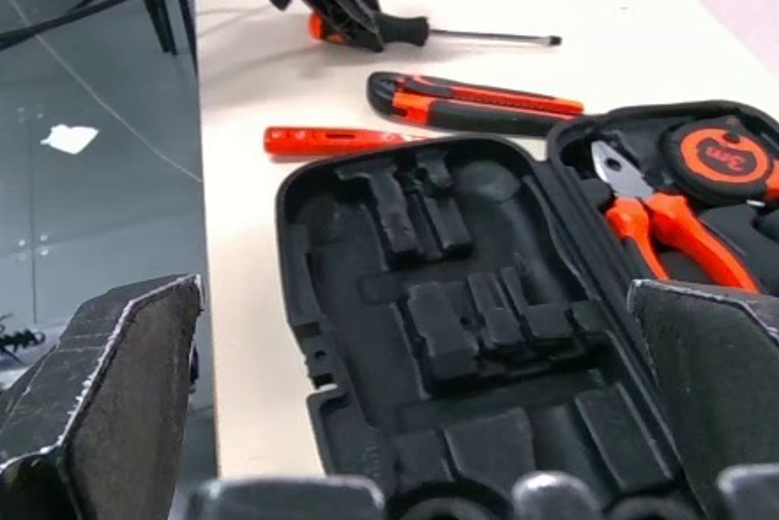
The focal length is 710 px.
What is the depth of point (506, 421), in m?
0.278
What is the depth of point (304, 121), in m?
0.441
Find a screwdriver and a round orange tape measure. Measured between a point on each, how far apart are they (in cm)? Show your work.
Screwdriver: pixel (398, 29), depth ≈ 48.4 cm
Round orange tape measure: pixel (719, 165), depth ≈ 36.5 cm
Difference across the image ≈ 19.8 cm
Depth difference = 48.4 − 36.5 = 11.9 cm
Total distance = √(difference across the image² + depth difference²) = √(19.8² + 11.9²) = 23.1 cm
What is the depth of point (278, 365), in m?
0.321
